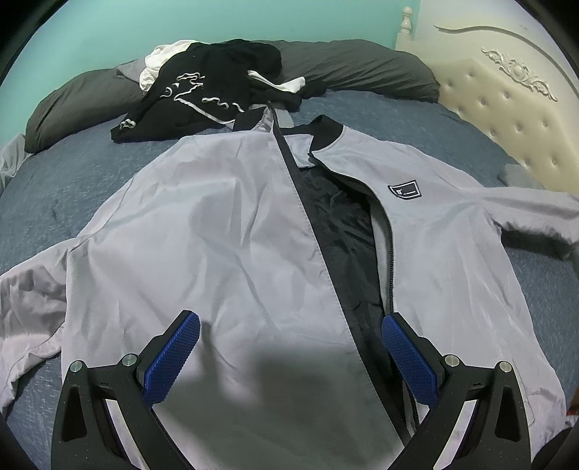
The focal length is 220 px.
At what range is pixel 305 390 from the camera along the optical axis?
0.402 feet

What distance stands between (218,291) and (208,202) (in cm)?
7.6

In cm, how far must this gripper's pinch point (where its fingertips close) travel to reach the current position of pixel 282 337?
2.9

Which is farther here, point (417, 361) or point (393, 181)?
point (393, 181)

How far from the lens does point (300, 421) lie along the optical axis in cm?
10.9

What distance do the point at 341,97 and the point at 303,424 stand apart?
2.589ft

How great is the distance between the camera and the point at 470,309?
0.527 ft

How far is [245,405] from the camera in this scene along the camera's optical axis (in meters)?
0.111

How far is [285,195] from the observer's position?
6.87 inches

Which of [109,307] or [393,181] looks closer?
[109,307]

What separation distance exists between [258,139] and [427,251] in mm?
208

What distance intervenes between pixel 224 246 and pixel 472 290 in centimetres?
24.6

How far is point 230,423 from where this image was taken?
0.102m

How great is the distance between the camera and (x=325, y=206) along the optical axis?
24.0 centimetres

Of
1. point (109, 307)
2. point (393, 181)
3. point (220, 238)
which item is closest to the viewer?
point (109, 307)

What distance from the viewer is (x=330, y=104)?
0.534 metres

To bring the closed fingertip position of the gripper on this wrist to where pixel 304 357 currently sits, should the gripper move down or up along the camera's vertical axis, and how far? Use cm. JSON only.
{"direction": "down", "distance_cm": 4.1}

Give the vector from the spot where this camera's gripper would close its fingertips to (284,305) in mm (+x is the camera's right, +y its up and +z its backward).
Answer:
(-4, -9, -26)

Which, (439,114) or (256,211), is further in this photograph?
(439,114)

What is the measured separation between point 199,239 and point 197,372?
0.091 meters

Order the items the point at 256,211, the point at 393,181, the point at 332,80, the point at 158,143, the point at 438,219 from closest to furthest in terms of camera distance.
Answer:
the point at 256,211 → the point at 438,219 → the point at 393,181 → the point at 158,143 → the point at 332,80

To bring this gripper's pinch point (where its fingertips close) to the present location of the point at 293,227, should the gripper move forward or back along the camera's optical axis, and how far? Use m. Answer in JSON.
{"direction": "forward", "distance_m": 0.044}

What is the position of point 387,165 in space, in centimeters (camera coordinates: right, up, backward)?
(14.2, 11.7, -29.0)

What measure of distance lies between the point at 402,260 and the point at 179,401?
21.7cm

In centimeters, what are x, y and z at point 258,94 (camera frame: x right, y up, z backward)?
(-7.8, 36.1, -44.3)

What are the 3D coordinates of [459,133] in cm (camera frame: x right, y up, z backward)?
(59.5, 39.1, -53.9)

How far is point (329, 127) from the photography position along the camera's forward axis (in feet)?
1.075
